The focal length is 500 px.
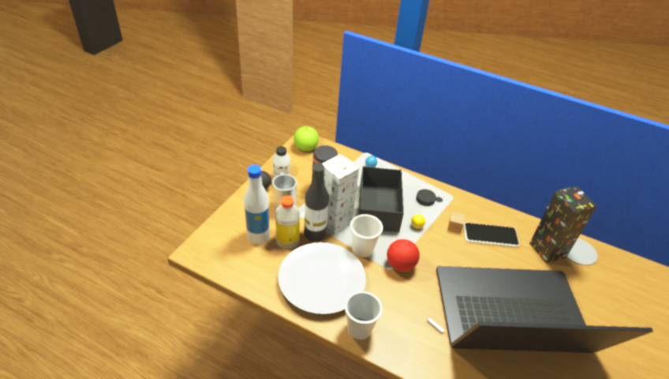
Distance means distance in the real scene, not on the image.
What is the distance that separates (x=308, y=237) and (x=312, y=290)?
0.540 feet

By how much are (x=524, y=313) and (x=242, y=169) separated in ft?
6.564

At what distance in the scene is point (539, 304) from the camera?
1198 mm

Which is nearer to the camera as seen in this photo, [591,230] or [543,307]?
[543,307]

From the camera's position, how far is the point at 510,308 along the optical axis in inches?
46.61

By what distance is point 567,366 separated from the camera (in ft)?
3.597

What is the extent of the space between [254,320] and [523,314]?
1.291 meters

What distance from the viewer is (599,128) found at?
151.4cm

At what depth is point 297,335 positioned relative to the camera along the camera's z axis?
2.117 meters

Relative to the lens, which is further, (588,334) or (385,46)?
(385,46)

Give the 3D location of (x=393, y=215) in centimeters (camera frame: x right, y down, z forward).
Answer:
(15.4, 6.7, 131.4)

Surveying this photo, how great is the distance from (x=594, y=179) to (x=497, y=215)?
0.433 m

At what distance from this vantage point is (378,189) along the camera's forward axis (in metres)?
1.473

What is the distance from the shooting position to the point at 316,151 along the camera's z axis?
137.5 cm

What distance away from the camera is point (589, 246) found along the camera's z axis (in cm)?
135.9

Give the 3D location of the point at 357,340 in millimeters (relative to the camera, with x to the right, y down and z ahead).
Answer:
(52, 335, 1111)

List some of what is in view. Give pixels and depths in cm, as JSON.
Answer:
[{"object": "ball", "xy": [418, 221], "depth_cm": 134.6}, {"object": "plate", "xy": [321, 277], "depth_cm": 122.6}, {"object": "cup", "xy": [365, 229], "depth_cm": 129.9}, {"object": "mug", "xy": [283, 184], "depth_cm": 138.3}]

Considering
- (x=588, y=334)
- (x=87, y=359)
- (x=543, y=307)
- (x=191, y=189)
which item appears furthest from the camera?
(x=191, y=189)
